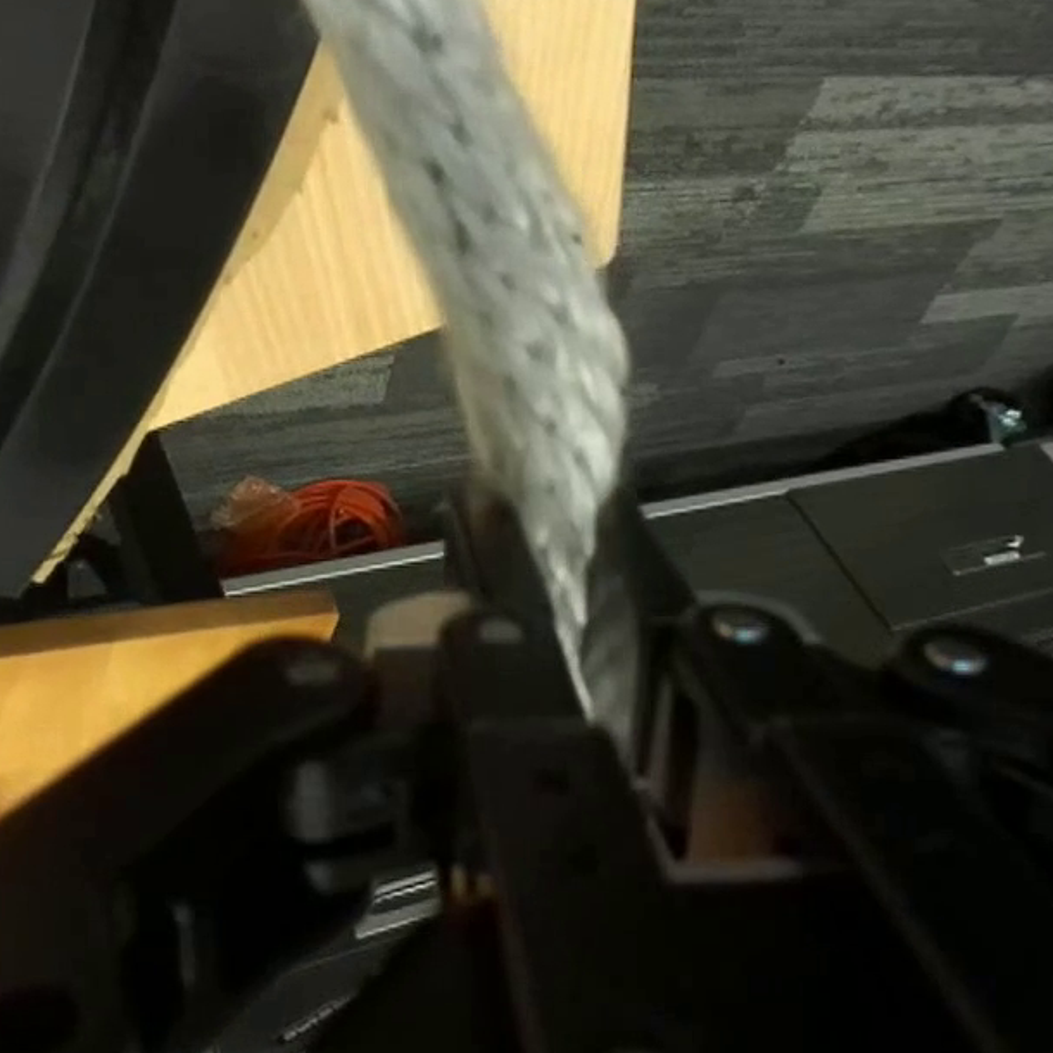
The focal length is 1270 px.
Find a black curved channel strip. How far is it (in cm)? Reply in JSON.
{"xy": [202, 99], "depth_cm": 20.5}
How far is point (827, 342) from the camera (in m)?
1.980
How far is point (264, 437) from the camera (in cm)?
171.8
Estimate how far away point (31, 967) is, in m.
0.084
